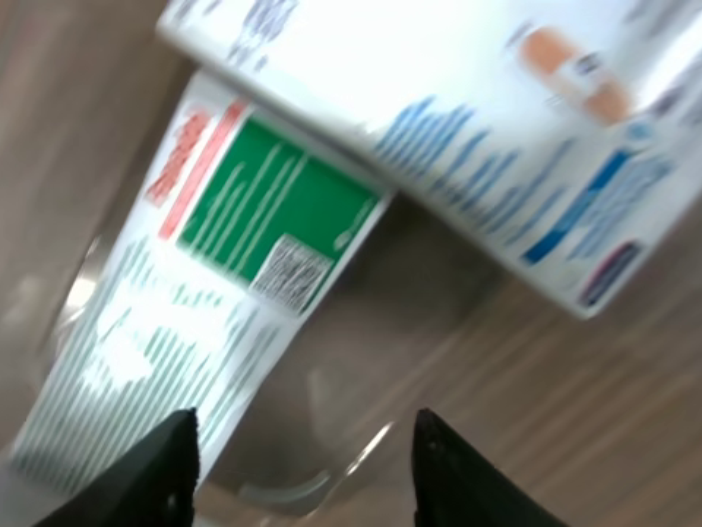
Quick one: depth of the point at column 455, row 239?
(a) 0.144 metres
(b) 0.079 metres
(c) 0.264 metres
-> a
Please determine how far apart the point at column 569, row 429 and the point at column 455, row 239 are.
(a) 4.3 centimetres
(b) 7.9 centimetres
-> b
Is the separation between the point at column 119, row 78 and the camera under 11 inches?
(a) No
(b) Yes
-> b
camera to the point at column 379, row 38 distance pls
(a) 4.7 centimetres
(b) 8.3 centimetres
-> b
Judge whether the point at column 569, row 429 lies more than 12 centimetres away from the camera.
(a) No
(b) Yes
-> b
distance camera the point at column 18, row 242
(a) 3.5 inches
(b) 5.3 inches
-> b
